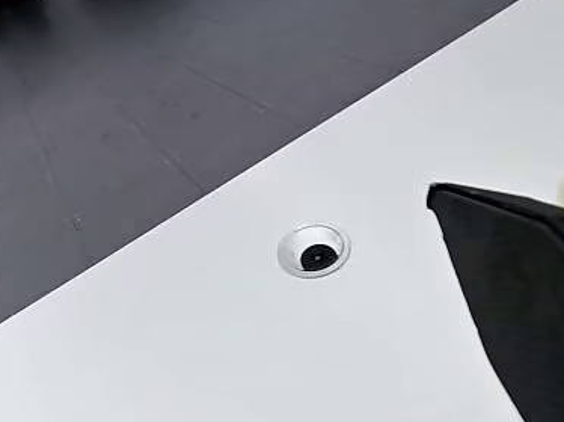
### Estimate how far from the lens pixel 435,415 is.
28.2 centimeters

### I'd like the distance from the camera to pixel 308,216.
44.7 centimeters

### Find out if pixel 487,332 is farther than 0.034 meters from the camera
yes

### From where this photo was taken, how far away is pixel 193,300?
40.6 centimeters

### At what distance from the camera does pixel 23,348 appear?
41.9 centimeters

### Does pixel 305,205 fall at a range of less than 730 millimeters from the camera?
yes

